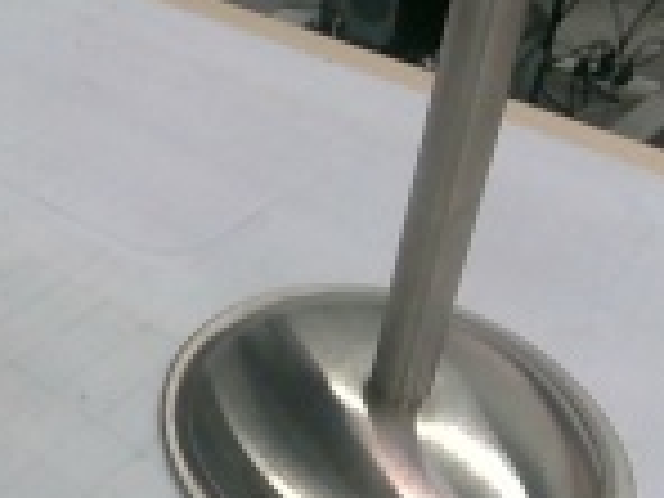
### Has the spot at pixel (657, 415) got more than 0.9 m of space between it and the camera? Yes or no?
No.

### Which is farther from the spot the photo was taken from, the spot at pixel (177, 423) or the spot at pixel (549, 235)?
The spot at pixel (549, 235).

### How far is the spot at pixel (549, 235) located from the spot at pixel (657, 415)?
Roughly 0.108 m.

